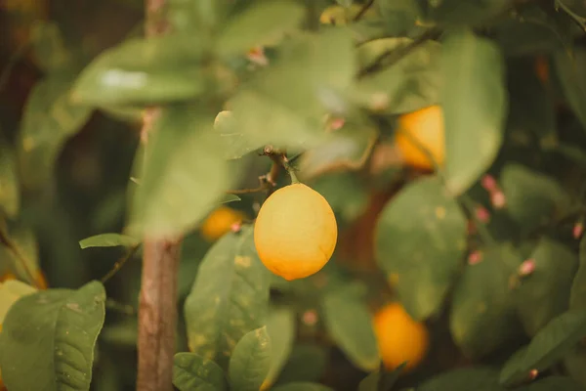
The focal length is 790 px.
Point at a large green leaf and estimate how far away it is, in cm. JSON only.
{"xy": [471, 108], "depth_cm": 46.3}
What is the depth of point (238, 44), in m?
0.465
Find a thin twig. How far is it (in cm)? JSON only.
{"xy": [399, 52], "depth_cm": 61.8}
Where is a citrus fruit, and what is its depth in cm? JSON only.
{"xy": [295, 232], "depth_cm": 55.4}
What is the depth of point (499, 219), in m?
0.821
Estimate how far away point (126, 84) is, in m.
0.454
